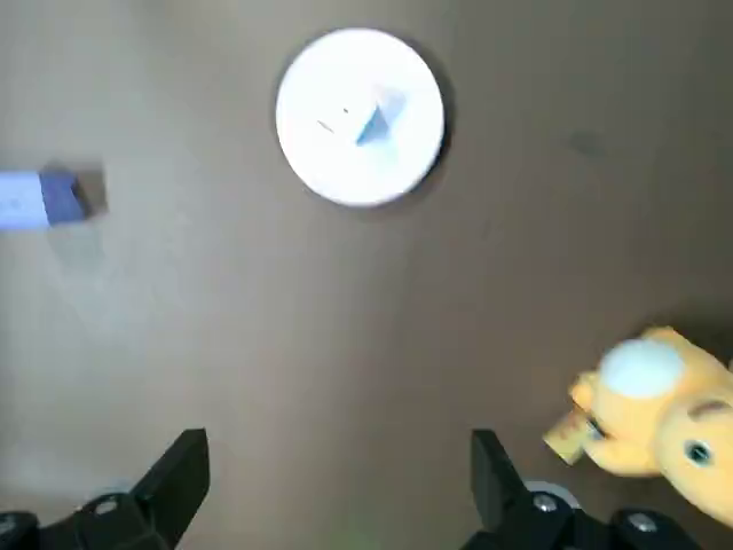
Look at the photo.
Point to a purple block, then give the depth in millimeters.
(29, 198), 498 mm
